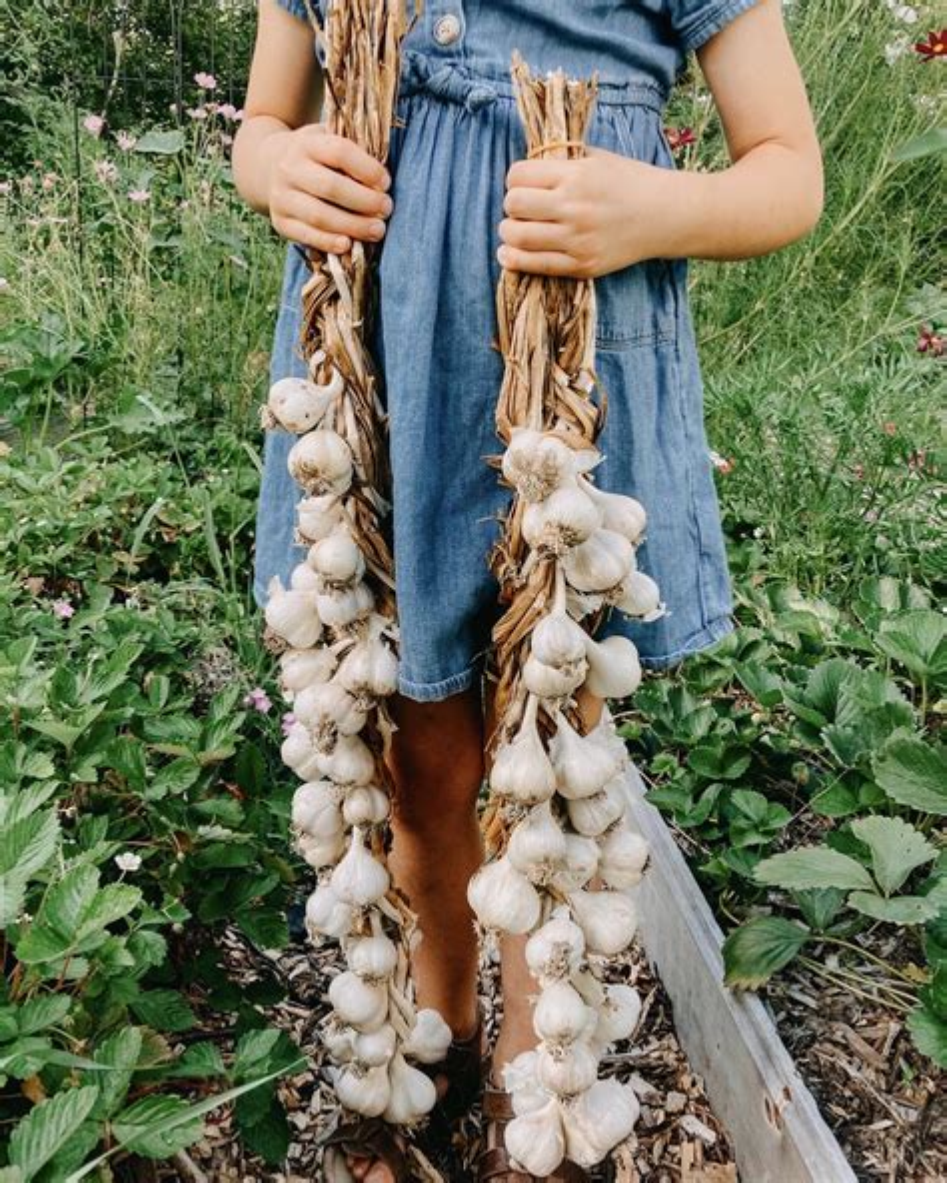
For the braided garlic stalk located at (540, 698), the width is 0.10 m.
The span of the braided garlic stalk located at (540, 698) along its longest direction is 0.77 m.
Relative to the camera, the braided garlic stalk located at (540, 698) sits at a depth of 1.38 m.
